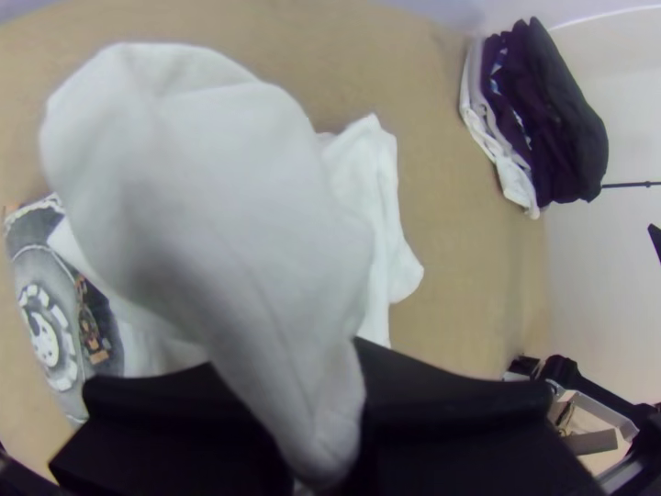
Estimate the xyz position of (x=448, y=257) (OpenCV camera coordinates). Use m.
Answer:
(0.156, 0.012, 0.399)

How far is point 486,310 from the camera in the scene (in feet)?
1.519

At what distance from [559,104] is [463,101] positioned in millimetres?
154

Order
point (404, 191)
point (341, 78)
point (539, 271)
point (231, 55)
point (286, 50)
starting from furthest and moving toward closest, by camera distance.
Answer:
1. point (539, 271)
2. point (404, 191)
3. point (341, 78)
4. point (286, 50)
5. point (231, 55)

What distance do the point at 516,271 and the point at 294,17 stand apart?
55.3cm

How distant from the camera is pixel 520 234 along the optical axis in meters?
0.543

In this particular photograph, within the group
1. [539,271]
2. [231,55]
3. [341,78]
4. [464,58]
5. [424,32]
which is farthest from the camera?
[539,271]

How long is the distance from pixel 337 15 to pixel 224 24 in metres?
0.147

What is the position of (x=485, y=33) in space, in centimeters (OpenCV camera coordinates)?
(45.2, -61.5, 67.5)

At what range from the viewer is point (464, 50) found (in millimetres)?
464

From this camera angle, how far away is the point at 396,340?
346mm

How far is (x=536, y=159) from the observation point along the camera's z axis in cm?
43.9

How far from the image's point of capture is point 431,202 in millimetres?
380

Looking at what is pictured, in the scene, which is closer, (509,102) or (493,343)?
(509,102)

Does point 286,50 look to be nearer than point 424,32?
Yes

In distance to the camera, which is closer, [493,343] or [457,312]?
[457,312]

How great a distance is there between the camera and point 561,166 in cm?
41.1

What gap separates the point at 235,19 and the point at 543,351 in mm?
926

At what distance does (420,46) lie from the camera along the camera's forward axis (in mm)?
388

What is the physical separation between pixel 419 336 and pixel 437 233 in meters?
0.130

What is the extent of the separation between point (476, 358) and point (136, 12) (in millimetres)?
629

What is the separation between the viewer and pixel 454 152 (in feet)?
1.363

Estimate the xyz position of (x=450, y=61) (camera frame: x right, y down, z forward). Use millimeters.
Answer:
(200, -307, 430)
